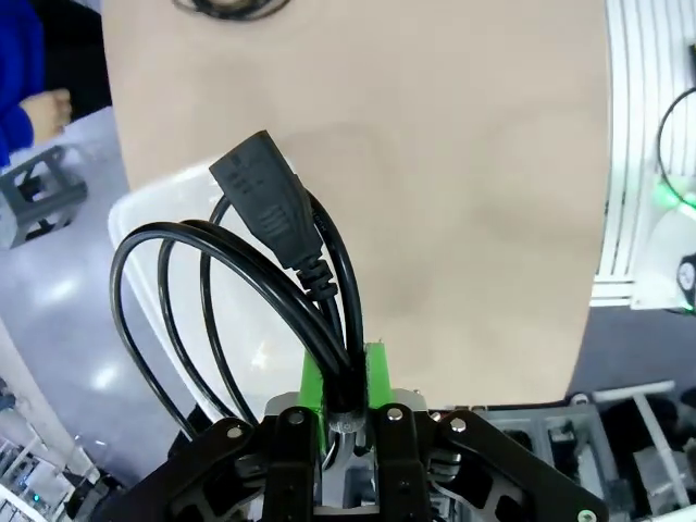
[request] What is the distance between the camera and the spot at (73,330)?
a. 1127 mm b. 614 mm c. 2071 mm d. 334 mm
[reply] c
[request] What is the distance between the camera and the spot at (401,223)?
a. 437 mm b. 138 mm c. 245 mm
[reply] a
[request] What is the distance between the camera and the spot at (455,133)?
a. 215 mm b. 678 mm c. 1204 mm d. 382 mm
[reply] d
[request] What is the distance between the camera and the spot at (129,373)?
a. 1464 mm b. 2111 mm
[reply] b
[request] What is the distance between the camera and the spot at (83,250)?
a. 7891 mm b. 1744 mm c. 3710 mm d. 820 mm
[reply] b
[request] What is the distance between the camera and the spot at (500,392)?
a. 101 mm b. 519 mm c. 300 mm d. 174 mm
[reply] b
